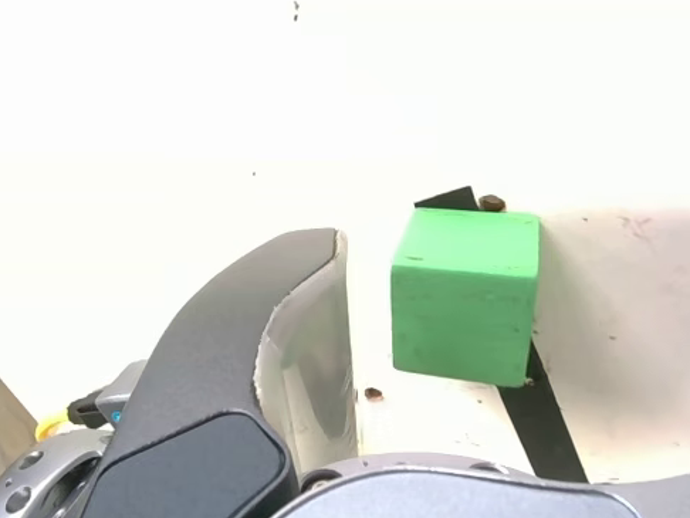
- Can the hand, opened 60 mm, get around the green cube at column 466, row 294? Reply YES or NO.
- YES.
